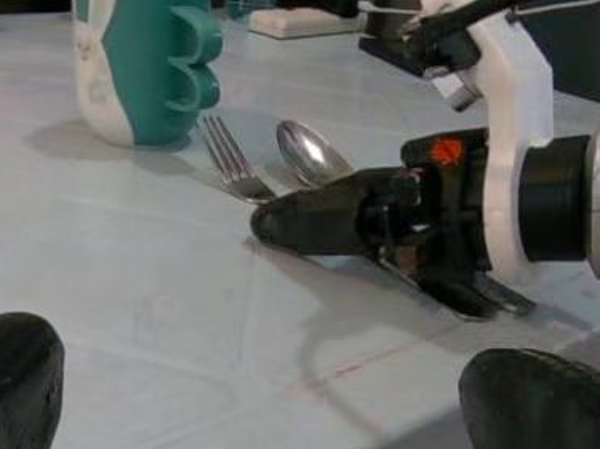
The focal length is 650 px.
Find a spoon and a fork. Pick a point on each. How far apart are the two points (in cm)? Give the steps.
Spoon: at (311, 157), depth: about 37.1 cm
Fork: at (240, 181), depth: about 35.9 cm
Gap across the image: about 4.4 cm
Depth gap = 37.1 - 35.9 = 1.2 cm
Distance = sqrt(gap across the image^2 + depth gap^2) = sqrt(4.4^2 + 1.2^2) = 4.6 cm
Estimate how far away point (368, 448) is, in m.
0.20
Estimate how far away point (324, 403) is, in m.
0.22
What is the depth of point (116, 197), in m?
0.34
